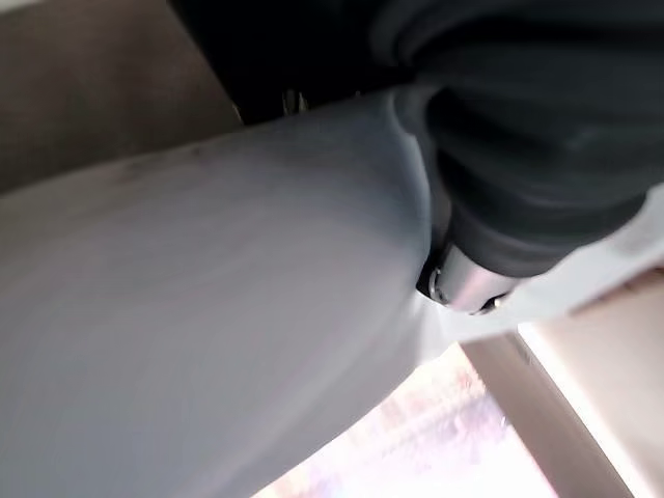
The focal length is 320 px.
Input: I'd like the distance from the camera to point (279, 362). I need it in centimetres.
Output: About 15.5 cm
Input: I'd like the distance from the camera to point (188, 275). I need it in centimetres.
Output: About 14.3 cm
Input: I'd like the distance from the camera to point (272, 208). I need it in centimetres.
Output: About 14.9 cm
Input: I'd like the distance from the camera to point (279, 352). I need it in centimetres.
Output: About 15.4 cm
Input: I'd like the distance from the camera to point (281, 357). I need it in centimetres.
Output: About 15.5 cm
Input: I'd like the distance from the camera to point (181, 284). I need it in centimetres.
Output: About 14.3 cm
